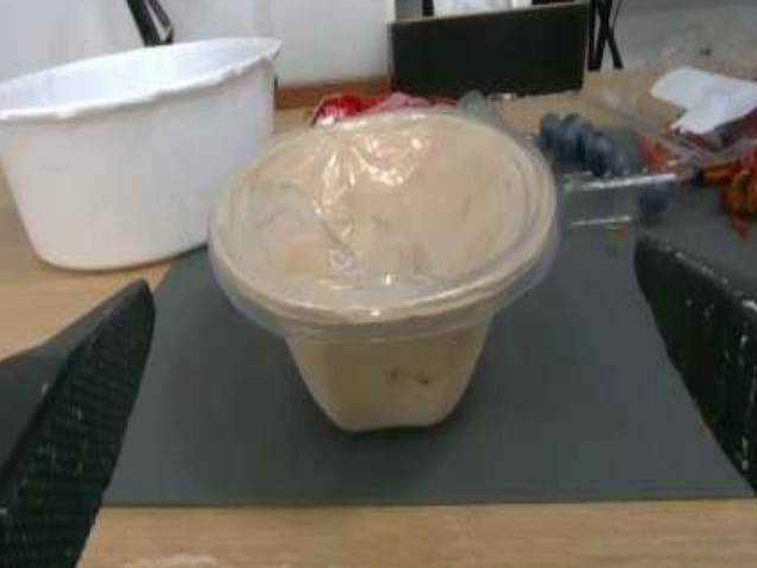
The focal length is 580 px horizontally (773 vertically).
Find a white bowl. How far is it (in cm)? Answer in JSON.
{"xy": [117, 146], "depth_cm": 35.1}
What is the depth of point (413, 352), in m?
0.205
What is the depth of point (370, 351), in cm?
20.4
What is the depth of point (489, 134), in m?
0.303
